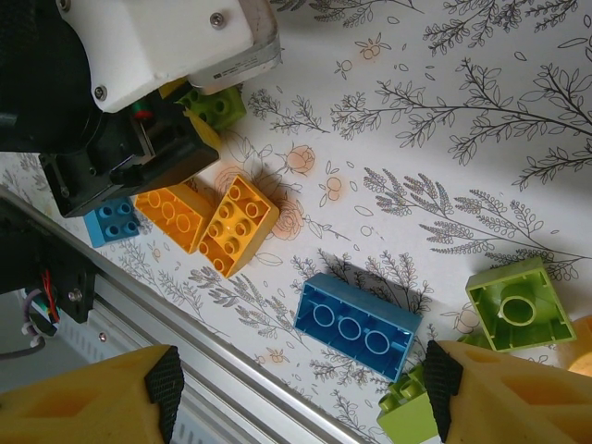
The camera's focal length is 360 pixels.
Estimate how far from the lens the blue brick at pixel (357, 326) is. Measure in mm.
197

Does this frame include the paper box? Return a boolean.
False

